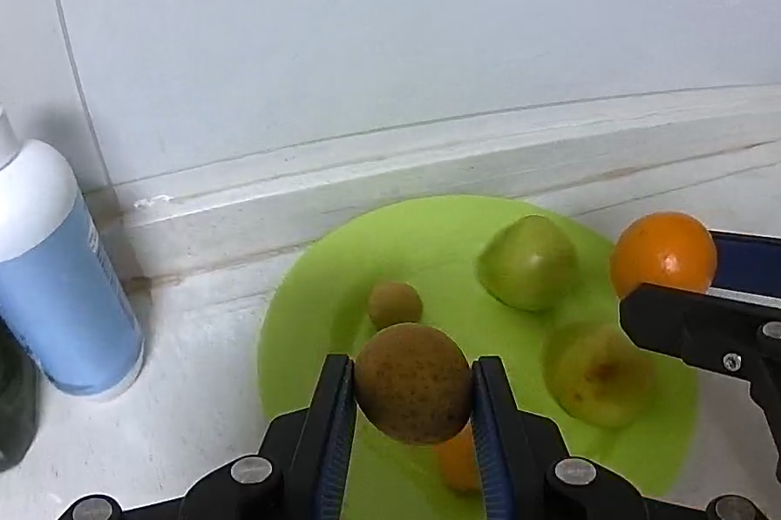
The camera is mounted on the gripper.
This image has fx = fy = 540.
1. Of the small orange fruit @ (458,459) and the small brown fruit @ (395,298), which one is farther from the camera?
The small brown fruit
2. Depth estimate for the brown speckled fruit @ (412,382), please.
10.7 centimetres
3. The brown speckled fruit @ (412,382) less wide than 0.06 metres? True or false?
True
